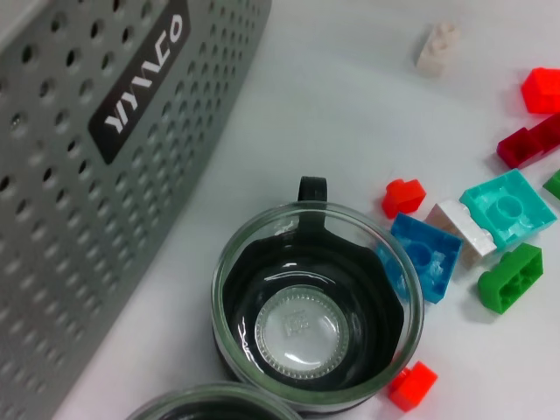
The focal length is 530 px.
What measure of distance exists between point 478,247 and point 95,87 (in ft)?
0.571

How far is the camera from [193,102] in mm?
205

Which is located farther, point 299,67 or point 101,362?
point 299,67

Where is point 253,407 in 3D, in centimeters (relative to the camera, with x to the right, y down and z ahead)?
(-0.7, 6.3, 17.5)

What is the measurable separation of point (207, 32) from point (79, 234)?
0.089m

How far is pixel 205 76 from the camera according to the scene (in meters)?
0.209

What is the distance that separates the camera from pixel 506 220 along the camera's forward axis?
248mm

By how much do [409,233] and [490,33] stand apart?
6.13 inches

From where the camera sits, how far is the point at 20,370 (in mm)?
158

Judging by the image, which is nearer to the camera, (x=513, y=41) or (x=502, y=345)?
(x=502, y=345)

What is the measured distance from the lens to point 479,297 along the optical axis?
24.0 cm

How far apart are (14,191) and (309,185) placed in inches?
4.99

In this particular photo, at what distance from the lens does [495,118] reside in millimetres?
291

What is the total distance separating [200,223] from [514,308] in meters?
0.146

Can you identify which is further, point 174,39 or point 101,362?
point 101,362

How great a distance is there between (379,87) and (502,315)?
0.445ft

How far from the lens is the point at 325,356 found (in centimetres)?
21.9

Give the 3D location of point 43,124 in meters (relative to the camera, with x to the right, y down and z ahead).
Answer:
(-0.052, -0.020, 0.121)

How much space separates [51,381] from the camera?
0.182 metres

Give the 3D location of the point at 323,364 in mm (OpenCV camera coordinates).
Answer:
(20, 61, 218)

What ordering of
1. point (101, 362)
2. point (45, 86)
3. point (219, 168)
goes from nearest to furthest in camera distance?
point (45, 86), point (101, 362), point (219, 168)

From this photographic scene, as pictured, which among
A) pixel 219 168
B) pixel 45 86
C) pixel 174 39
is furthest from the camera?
pixel 219 168

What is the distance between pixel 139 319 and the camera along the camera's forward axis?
226 millimetres
